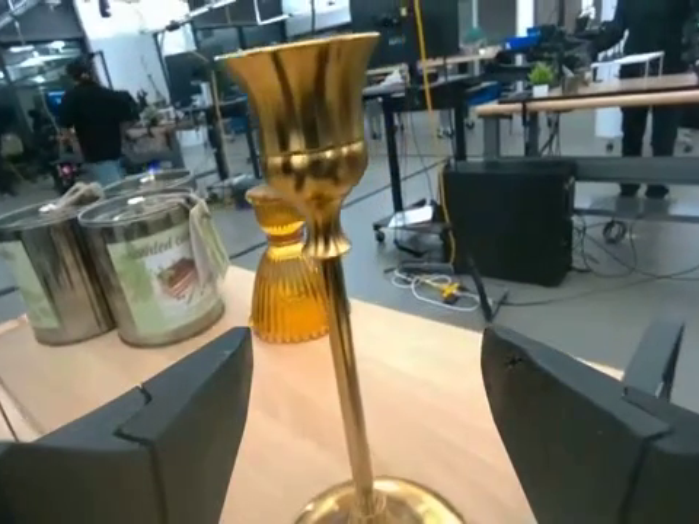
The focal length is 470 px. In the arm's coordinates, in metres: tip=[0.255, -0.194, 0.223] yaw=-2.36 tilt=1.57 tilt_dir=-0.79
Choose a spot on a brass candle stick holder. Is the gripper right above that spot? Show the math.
Brass candle stick holder: at (318, 219)
Where the gripper would land: below the picture
Offset right in the picture ~ -0.009 m
Offset up in the picture ~ 0.008 m
Picture right, in the arm's axes = (cos(yaw), sin(yaw)) = (cos(-2.36), sin(-2.36)) = (-0.710, -0.704)
Picture up, in the arm's axes = (-sin(yaw), cos(yaw)) = (0.704, -0.710)
Move = offset right * picture right + offset up * picture up = -0.009 * (-0.710, -0.704) + 0.008 * (0.704, -0.710) = (0.012, 0.001) m
Goal = tip + move = (0.255, -0.194) + (0.012, 0.001) = (0.267, -0.193) m
Distance to move = sqrt(0.012**2 + 0.001**2) = 0.012 m
Lined up (within 0.02 m)? 0.012 < 0.02, so yes
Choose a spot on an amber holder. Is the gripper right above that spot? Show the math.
Amber holder: at (286, 284)
Where the gripper would land: below the picture
Offset right in the picture ~ -0.044 m
Offset up in the picture ~ 0.183 m
Picture right, in the arm's axes = (cos(yaw), sin(yaw)) = (cos(-2.36), sin(-2.36)) = (-0.710, -0.704)
Picture up, in the arm's axes = (-sin(yaw), cos(yaw)) = (0.704, -0.710)
Move = offset right * picture right + offset up * picture up = -0.044 * (-0.710, -0.704) + 0.183 * (0.704, -0.710) = (0.160, -0.099) m
Goal = tip + move = (0.255, -0.194) + (0.160, -0.099) = (0.415, -0.293) m
Distance to move = sqrt(0.160**2 + (-0.099)**2) = 0.188 m
Lined up (within 0.02 m)? 0.188 >= 0.02, so no
